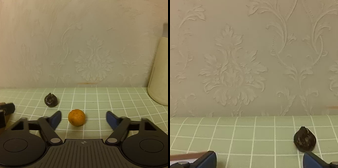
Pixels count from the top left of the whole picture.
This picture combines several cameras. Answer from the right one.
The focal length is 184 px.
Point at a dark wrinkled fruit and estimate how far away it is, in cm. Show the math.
Position in the image: (304, 138)
Edges: (297, 149), (312, 133)
Apparent size = sqrt((312 - 297)**2 + (149 - 133)**2) = 22 px
Actual size ~ 3.6 cm
Distance = focal length * actual size / apparent size = 184 * 3.6 / 22 = 30.1 cm
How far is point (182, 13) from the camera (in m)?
0.294
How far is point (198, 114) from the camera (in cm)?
41.2
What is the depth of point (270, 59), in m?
0.342
